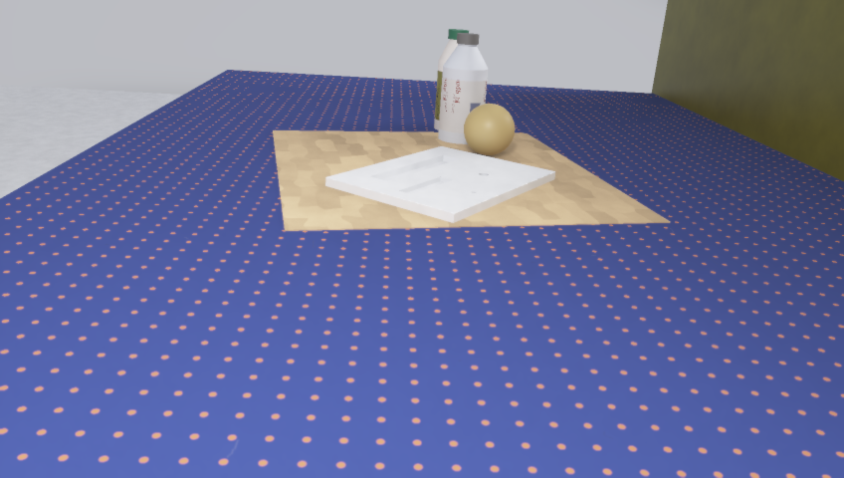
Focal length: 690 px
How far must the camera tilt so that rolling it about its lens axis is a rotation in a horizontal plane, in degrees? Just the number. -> 69
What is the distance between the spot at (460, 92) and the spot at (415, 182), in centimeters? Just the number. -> 25
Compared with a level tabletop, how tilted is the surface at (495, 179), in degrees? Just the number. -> 0
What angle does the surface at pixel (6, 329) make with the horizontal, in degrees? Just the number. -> 0
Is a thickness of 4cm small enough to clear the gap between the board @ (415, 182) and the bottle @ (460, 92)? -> yes
